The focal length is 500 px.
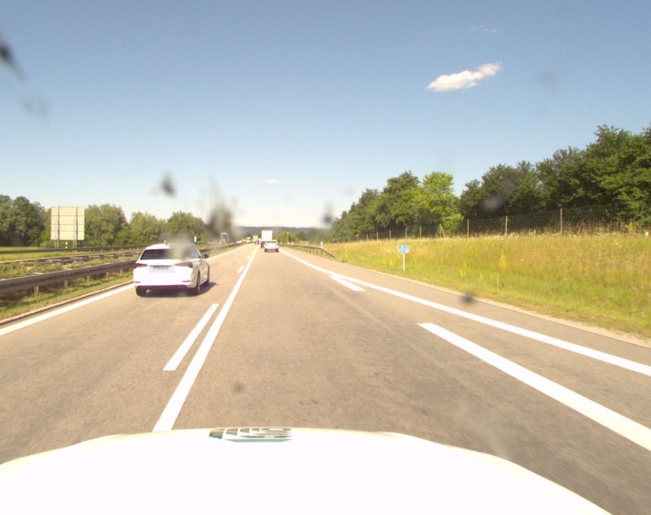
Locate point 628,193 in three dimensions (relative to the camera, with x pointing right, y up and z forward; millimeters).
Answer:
(25639, 5654, 48695)

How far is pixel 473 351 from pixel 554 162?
59.7 meters

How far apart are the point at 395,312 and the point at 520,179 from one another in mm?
61040

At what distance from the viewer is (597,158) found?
5232 centimetres

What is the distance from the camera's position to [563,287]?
16.5 m

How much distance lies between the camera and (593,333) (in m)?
8.76

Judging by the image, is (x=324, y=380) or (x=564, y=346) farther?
(x=564, y=346)

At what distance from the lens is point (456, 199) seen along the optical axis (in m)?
80.4

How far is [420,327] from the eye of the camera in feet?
29.3

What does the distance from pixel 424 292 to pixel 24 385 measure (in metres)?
11.3

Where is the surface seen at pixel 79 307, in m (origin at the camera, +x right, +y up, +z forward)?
(-5.89, -1.17, 11.17)

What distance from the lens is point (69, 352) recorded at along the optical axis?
258 inches

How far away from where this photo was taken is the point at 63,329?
8.30 m

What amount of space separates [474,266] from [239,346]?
62.0 feet

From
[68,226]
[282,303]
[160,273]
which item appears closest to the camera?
[160,273]

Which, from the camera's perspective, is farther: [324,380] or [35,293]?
[35,293]

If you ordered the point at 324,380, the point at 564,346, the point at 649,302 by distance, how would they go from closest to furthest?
1. the point at 324,380
2. the point at 564,346
3. the point at 649,302

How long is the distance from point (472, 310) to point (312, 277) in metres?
9.69

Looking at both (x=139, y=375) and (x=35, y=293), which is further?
(x=35, y=293)

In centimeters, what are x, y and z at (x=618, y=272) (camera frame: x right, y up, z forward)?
(797, -36, 1574)

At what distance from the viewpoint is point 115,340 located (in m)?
7.46

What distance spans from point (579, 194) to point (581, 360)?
5191 cm

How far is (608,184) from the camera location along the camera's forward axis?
162 ft
